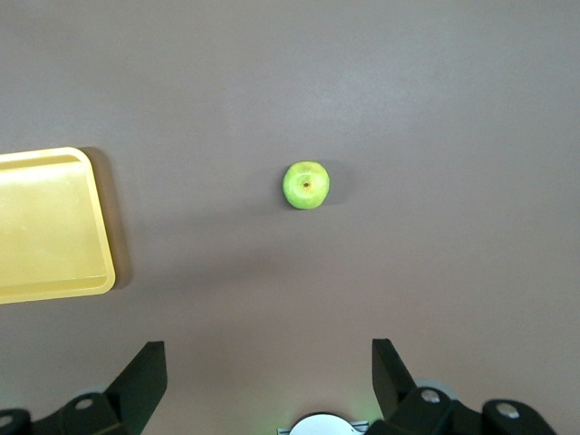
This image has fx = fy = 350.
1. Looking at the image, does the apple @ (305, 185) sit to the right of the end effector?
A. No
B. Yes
B.
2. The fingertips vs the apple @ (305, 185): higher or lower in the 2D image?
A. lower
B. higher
A.
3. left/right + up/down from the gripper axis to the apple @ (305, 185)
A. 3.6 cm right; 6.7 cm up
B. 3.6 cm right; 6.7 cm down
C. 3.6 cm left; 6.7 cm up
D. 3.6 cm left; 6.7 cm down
A.
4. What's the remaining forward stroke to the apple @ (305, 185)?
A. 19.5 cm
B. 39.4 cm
B.
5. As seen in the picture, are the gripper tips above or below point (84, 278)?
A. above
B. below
B.
